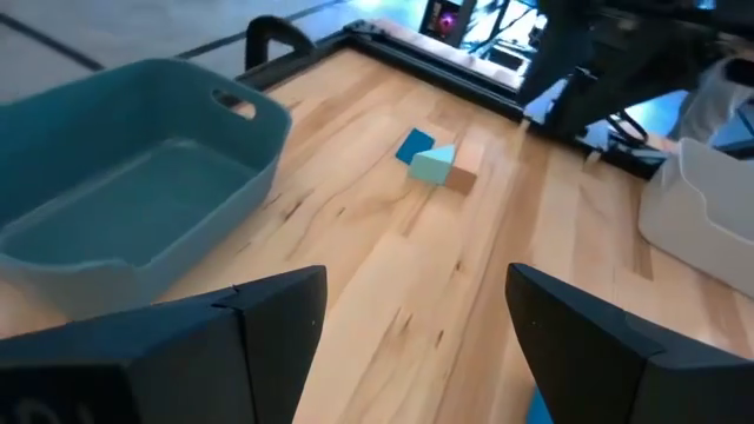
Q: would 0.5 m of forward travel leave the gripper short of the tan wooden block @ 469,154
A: No
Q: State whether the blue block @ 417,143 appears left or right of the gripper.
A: Right
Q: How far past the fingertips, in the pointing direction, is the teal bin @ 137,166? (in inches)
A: 9.1 in
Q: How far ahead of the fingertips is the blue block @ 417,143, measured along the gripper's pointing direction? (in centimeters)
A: 34.4 cm
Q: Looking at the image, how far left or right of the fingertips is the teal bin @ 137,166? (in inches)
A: Left 8.9 in
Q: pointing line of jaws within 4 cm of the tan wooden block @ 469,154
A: No
